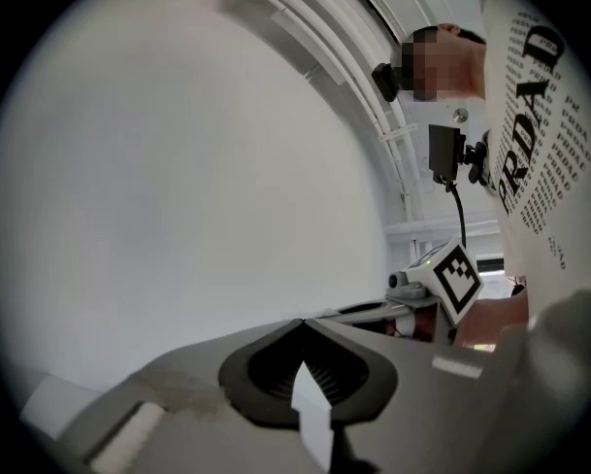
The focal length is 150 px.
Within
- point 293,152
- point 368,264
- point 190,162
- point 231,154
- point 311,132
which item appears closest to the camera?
point 190,162

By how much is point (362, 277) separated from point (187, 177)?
4.108 feet

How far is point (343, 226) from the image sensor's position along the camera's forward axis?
36.97 inches

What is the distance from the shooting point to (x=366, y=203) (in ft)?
4.30

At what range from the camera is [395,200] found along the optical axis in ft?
6.44

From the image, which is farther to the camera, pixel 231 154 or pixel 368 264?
pixel 368 264

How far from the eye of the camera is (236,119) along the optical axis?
19.12 inches

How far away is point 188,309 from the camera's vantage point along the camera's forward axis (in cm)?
34.0

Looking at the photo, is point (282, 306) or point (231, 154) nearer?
point (231, 154)

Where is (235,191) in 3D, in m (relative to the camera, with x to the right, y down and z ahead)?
(-0.207, -0.156, 0.475)

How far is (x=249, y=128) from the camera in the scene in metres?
0.53

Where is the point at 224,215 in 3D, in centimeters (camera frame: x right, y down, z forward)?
(-22.8, -7.1, 44.4)

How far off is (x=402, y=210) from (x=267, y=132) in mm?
2114

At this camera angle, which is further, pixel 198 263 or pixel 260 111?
pixel 260 111

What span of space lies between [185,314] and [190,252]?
0.18 m

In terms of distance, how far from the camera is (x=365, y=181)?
137.5 cm

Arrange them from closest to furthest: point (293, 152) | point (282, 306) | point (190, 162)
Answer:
1. point (190, 162)
2. point (282, 306)
3. point (293, 152)

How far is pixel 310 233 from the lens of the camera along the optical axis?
70.7cm

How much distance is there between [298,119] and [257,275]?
888mm

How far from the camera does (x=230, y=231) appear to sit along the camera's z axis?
45.3cm

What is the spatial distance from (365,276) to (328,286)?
56.1 cm

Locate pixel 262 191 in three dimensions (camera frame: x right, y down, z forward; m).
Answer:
(-0.128, -0.175, 0.548)

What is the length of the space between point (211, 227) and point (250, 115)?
20.88 inches
